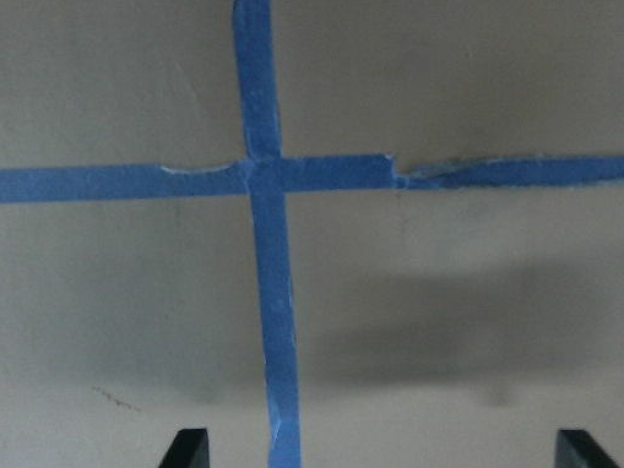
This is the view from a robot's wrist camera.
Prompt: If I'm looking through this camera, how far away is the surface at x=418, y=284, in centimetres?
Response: 16.9 cm.

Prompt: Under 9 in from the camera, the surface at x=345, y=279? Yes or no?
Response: Yes.

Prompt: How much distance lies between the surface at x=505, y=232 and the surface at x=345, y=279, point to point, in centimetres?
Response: 4.9 cm.

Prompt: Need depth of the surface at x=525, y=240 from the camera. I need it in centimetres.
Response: 16.4 cm.

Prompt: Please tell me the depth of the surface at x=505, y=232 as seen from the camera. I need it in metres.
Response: 0.164 m.

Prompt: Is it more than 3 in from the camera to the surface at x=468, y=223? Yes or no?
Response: Yes.

